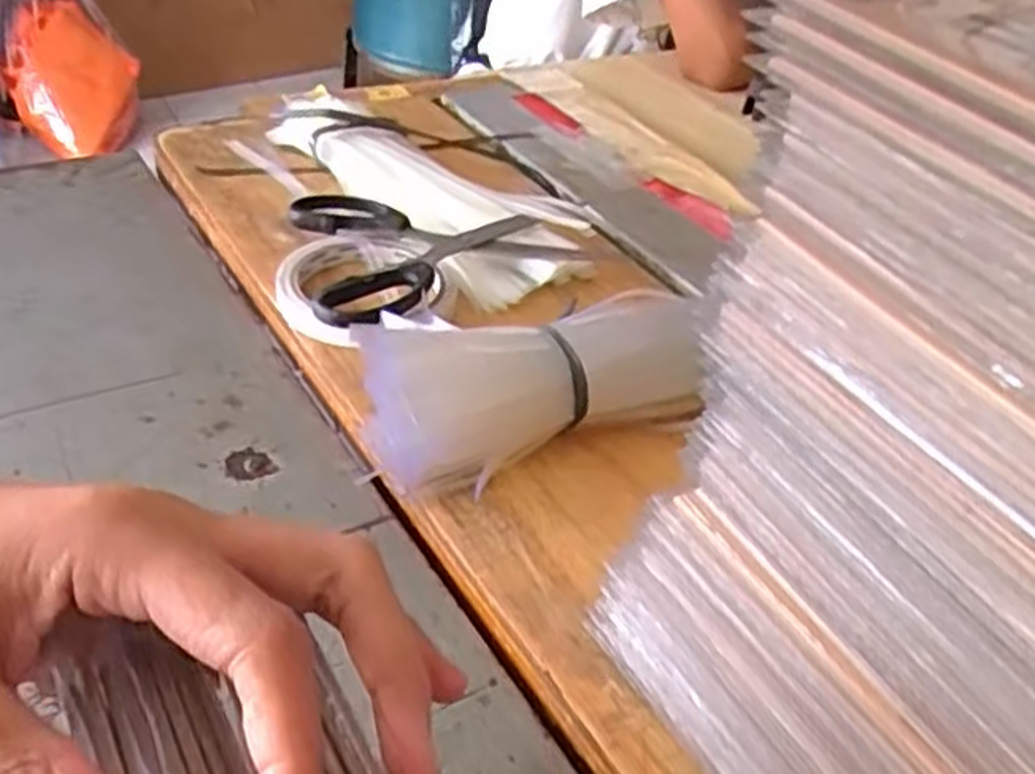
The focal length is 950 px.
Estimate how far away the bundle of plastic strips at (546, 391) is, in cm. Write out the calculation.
Opposite edges: (363, 426), (702, 384)
Actual size ≈ 15.9 cm
Size in pixels = √((702 - 363)² + (426 - 384)²) = 342 px
Depth = focal length × actual size / size in pixels = 950 × 15.9 / 342 = 44.2 cm
